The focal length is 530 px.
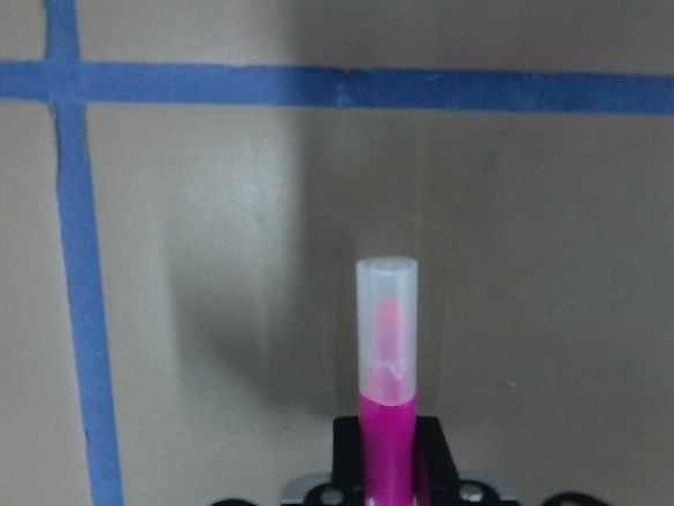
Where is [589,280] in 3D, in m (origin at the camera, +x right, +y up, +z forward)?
(0.073, -0.008, 0.152)

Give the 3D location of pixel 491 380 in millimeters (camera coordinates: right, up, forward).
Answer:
(47, -38, 159)

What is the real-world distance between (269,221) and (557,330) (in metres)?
0.09

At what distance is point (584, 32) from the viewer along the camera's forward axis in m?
0.14

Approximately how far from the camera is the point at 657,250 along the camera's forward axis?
150 mm

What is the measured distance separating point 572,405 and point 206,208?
12.4 cm

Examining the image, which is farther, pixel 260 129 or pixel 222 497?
pixel 222 497

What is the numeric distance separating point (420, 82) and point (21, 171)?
0.358 feet

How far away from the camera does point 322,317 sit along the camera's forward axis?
6.09 inches

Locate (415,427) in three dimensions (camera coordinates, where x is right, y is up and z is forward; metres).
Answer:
(0.022, -0.049, 0.148)

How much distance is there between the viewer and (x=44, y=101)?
0.461 feet

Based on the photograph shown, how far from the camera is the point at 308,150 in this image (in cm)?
14.3

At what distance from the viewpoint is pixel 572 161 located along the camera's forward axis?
14.4 cm

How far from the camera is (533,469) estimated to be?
0.17 meters

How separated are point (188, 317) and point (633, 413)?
0.14 m

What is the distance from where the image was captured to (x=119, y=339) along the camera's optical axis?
0.16 metres

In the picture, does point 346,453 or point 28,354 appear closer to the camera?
point 346,453

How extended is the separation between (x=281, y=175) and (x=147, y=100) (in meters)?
0.04

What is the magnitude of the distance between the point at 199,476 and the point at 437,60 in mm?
141

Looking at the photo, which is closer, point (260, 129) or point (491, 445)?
point (260, 129)

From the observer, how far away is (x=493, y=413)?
162 mm
